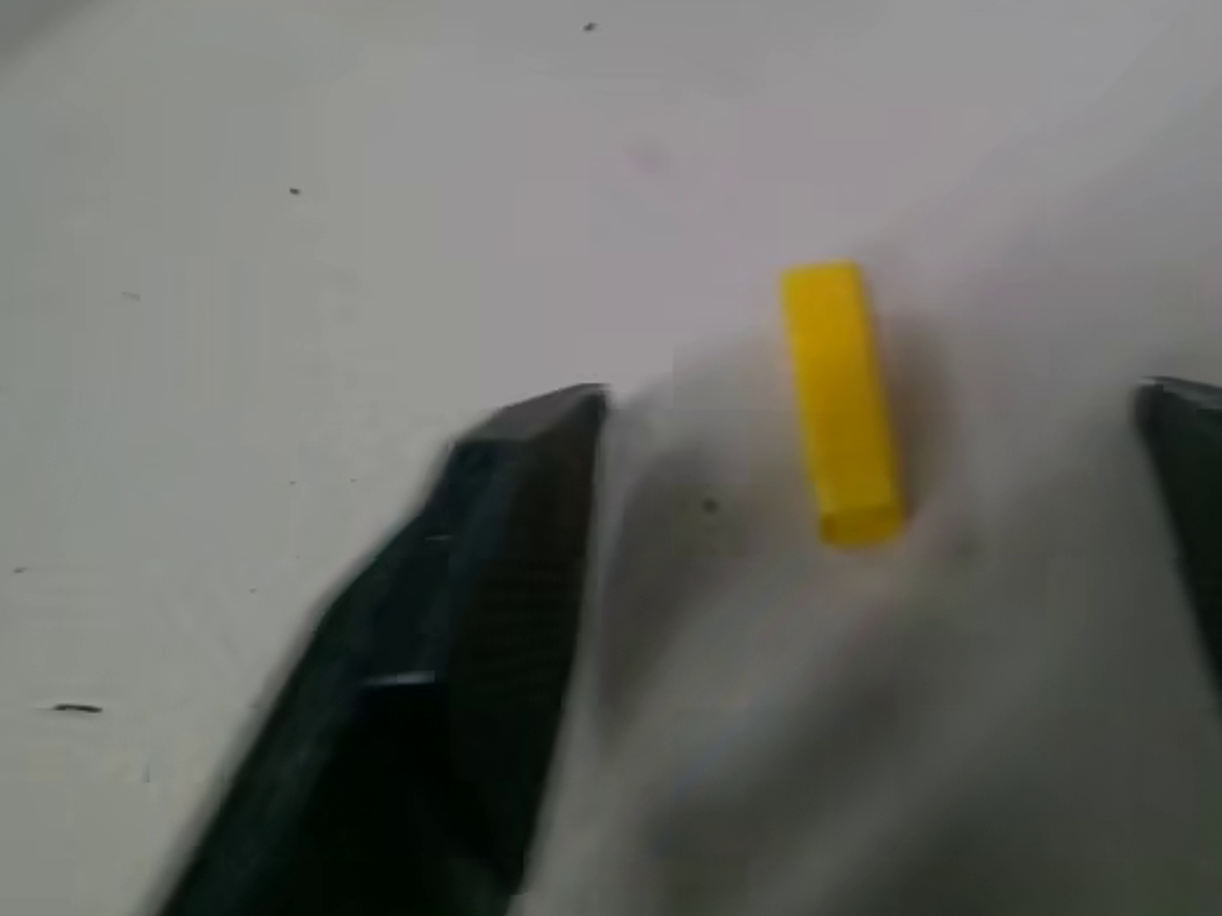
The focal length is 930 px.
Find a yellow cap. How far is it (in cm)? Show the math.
Location: (828, 323)
Opposite edges: (816, 266), (866, 542)
Apparent size = √((866 - 816)² + (542 - 266)²) = 280 px
Real size ≈ 3.3 cm
Distance = focal length × real size / apparent size = 930 × 3.3 / 280 = 11.0 cm
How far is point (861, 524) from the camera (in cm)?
10.1
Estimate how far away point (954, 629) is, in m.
0.098
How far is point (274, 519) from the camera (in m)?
0.115
